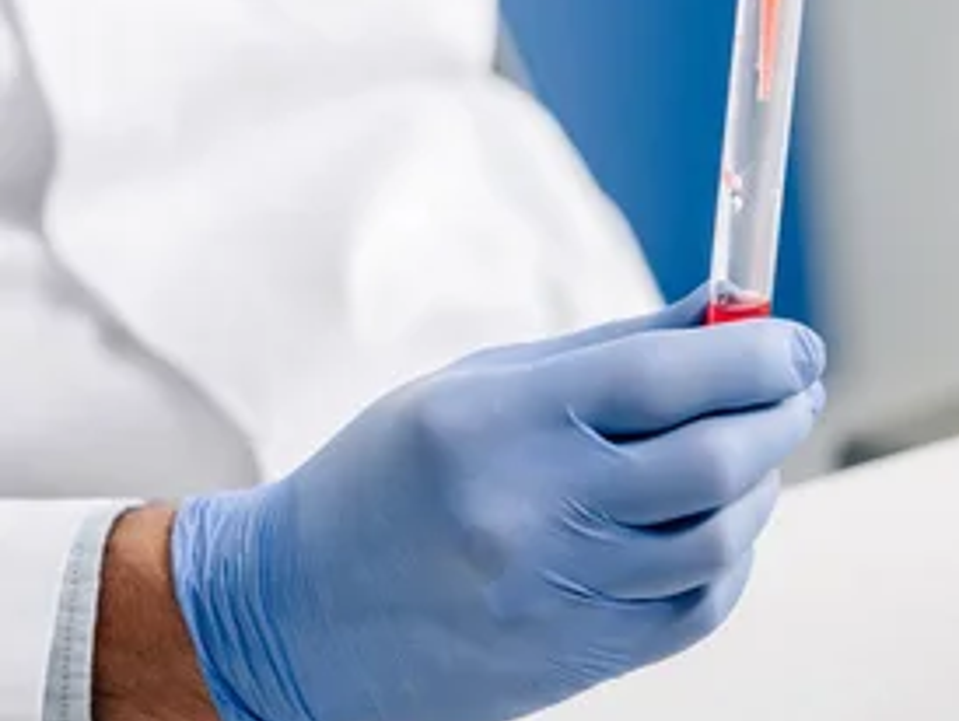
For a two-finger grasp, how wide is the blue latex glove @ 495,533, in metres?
Roughly 0.10 meters.

